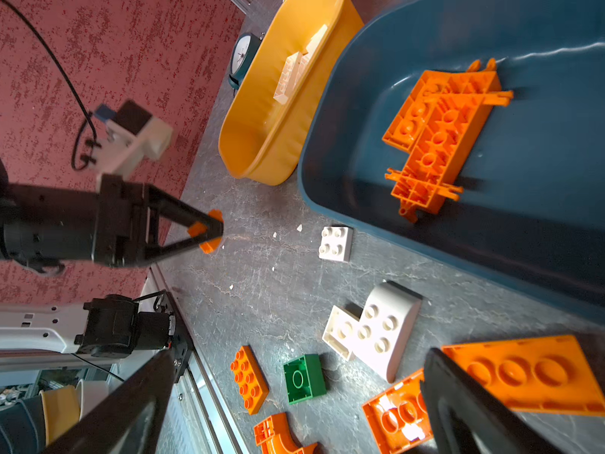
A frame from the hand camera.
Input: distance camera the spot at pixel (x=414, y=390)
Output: Somewhere near 7.0 inches.
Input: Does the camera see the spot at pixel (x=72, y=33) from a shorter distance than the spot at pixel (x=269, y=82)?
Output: no
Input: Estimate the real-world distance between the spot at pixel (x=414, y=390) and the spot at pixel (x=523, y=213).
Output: They're about 5.1 inches apart.
